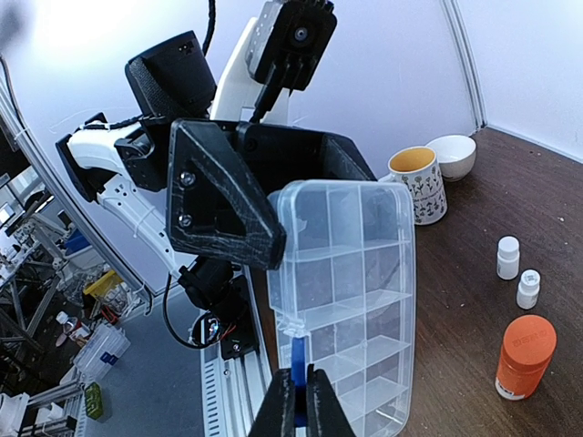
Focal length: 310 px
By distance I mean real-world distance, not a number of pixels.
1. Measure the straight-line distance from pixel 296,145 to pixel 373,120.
The distance from pixel 296,145 to pixel 373,120 is 56.8cm.
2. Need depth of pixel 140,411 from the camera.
The range from the camera to pixel 140,411 is 44.0cm.
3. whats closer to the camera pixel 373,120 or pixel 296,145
Comparing how far pixel 373,120 and pixel 296,145 are from the camera, the nearer is pixel 296,145.
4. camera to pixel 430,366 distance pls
From the lens, pixel 430,366 is about 32.9cm away.
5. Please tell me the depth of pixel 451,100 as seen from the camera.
Pixel 451,100 is at a depth of 70.8cm.
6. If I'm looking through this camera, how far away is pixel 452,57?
The distance between the camera and pixel 452,57 comes out to 65.9cm.
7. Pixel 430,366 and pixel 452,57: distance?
Taking depth into account, pixel 430,366 and pixel 452,57 are 72.4cm apart.
